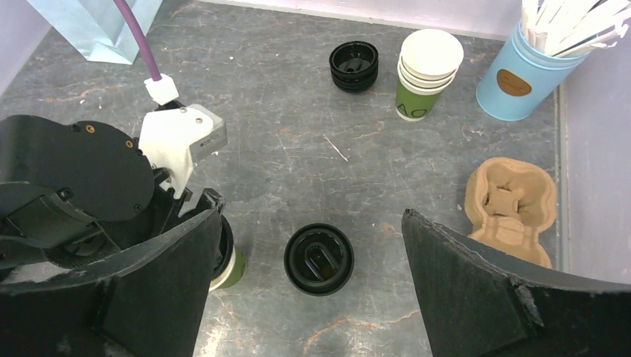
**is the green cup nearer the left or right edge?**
right

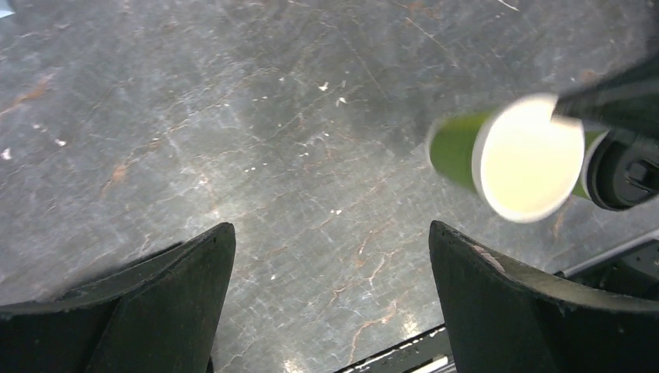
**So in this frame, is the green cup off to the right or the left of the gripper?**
right

